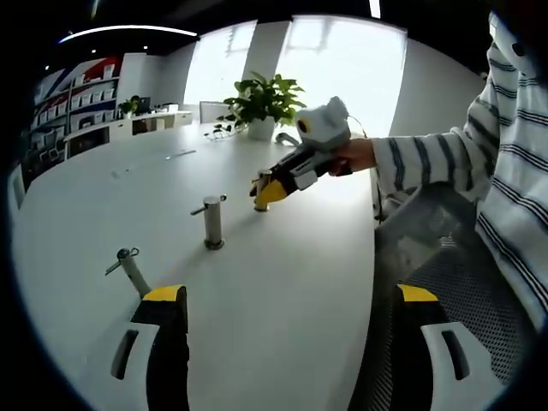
(1) Say the depth of the surface at column 416, row 120.
Solution: It's roughly 1667 millimetres from the lens.
(2) Is the surface at column 151, row 198 nearer to the camera than the surface at column 230, row 115, or the other way round?
Solution: The surface at column 151, row 198 sits closer.
(3) How much further from the lens than the surface at column 338, row 264 is the surface at column 180, row 187?
Solution: It's 85 millimetres deeper.
